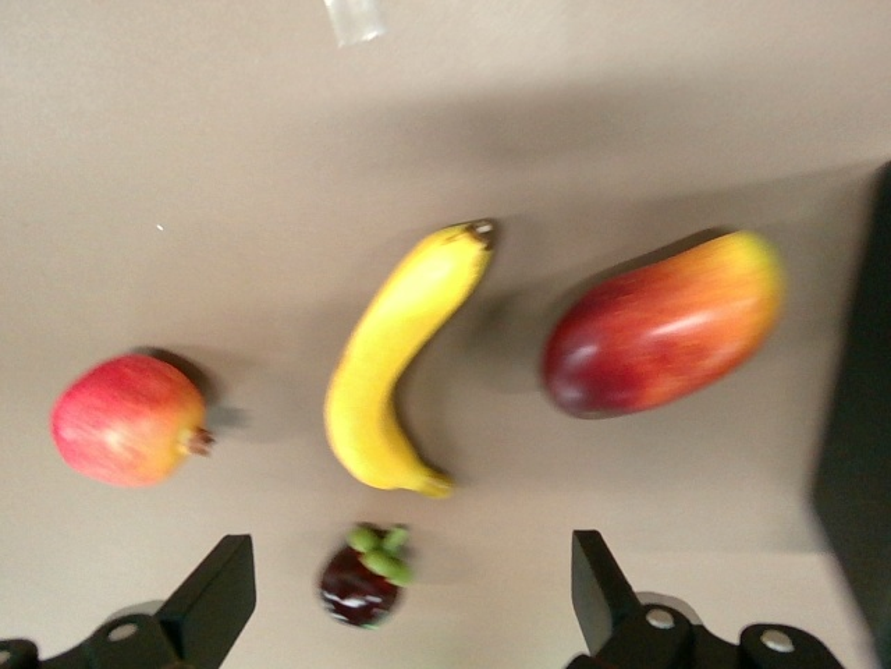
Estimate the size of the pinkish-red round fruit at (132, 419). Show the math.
Real size ≈ 7.6 cm
Opposite edges: (84, 373), (180, 465)
Size in pixels = √((180 − 84)² + (465 − 373)²) = 133 px
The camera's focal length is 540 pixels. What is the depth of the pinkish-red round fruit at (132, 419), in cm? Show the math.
Depth = focal length × real size / size in pixels = 540 × 7.6 / 133 = 30.9 cm
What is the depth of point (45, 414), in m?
0.391
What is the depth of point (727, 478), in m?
0.338
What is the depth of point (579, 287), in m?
0.287
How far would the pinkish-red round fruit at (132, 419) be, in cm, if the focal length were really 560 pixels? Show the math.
Depth = focal length × real size / size in pixels = 560 × 7.6 / 133 = 32.0 cm
